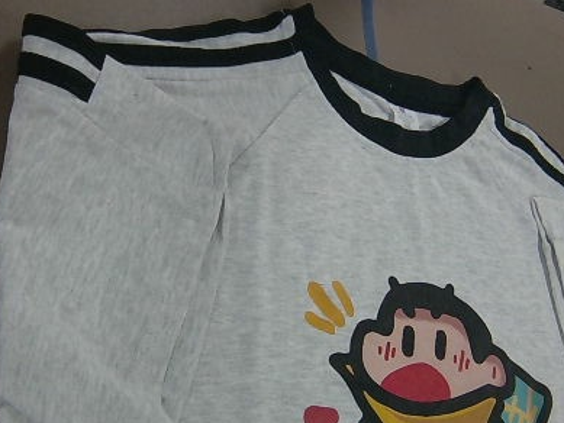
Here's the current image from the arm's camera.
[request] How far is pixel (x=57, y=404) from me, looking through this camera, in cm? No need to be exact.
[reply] 29
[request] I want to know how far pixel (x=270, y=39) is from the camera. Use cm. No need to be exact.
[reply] 44
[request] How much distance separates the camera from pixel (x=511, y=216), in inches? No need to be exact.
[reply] 21
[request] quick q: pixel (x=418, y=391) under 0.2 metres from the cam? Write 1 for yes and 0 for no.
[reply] 0
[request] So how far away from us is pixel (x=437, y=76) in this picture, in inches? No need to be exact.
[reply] 21
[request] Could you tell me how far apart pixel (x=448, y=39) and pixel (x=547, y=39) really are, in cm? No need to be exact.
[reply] 14
